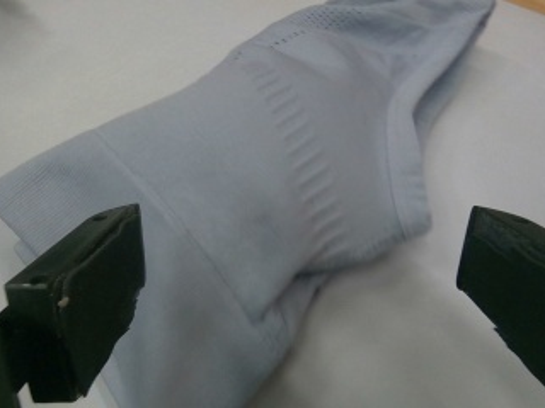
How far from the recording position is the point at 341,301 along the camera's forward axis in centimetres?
16.8

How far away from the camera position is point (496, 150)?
22.5cm

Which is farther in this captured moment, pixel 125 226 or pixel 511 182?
pixel 511 182

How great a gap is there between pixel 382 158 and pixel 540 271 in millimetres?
115

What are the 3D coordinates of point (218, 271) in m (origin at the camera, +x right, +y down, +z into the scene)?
(-0.021, 0.026, 0.144)

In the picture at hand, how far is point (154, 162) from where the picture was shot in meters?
0.16

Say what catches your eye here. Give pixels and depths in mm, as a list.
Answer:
- cloth [269, 189]: 159 mm

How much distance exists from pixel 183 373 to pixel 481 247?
107 millimetres

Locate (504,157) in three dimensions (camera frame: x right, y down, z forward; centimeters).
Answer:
(13.8, -2.8, 22.2)

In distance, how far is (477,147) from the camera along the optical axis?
227 mm

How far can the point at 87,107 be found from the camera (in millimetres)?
254

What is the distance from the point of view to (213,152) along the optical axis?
6.43 inches

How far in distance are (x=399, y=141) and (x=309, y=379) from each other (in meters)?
0.12

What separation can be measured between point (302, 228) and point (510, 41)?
0.879 ft

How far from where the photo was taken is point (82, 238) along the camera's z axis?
7.5 cm

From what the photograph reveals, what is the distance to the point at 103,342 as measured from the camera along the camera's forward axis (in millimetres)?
73

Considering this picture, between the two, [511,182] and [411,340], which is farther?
[511,182]

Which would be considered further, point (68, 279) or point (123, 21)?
point (123, 21)
